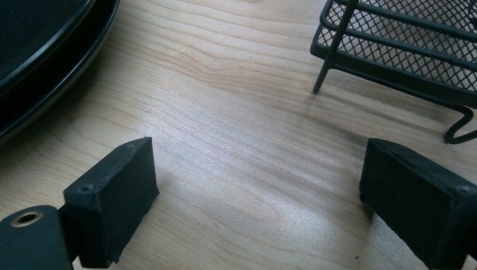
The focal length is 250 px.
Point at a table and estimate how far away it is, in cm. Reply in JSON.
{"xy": [236, 113], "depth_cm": 11.7}
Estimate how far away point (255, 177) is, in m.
0.10
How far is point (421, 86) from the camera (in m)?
0.09
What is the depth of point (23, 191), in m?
0.10
